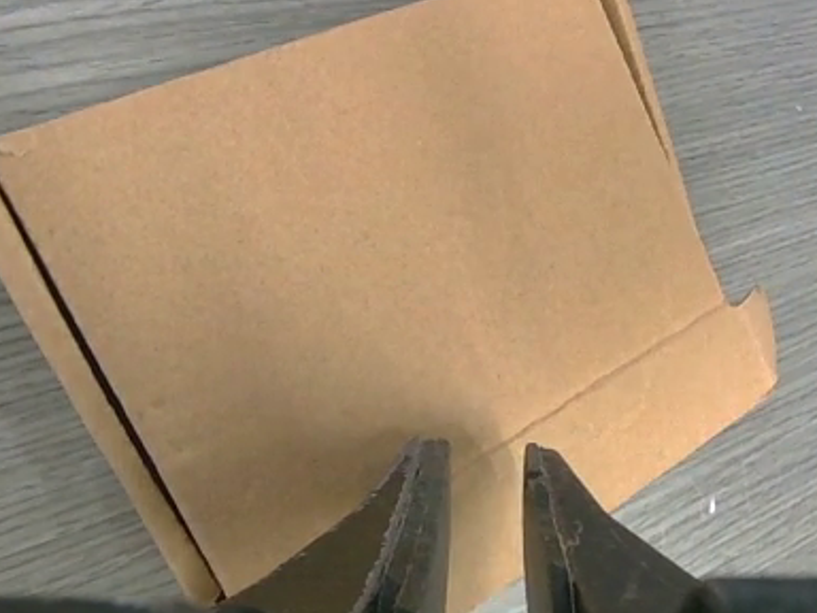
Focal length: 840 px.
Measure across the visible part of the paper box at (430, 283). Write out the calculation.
Actual size ≈ 12.7 cm
Edge pixels: (94, 436), (678, 172)
Size in the image = √((678 − 94)² + (436 − 172)²) = 641 px
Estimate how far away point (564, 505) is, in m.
0.11
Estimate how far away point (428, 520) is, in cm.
11.3
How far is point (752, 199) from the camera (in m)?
0.24
